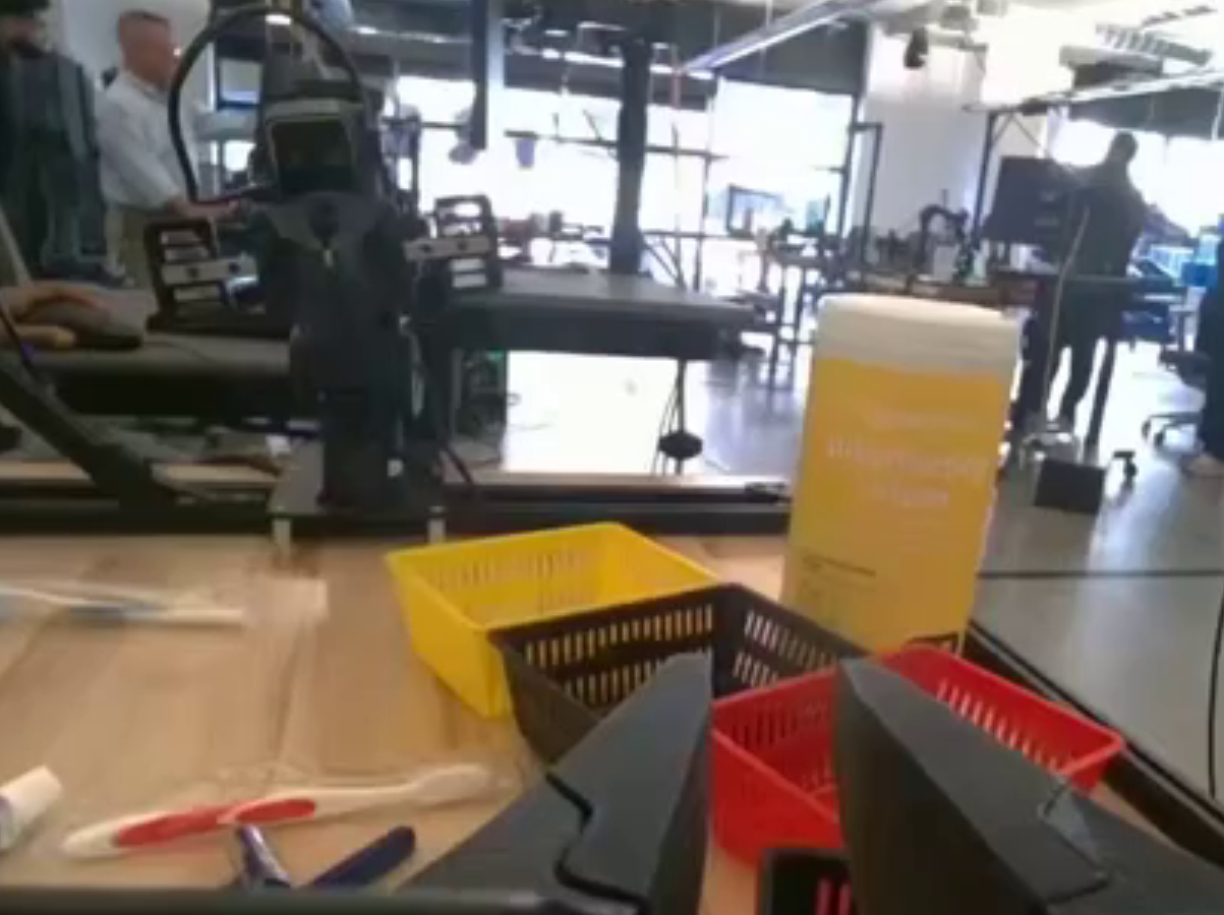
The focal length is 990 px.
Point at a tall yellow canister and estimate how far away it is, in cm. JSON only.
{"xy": [920, 355], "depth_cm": 48.6}
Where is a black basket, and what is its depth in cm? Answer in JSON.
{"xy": [578, 657], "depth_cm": 49.2}
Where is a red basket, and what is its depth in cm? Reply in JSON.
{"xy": [776, 809], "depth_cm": 36.7}
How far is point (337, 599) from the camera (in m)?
0.608
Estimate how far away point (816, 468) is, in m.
0.529
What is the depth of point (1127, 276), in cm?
405.8
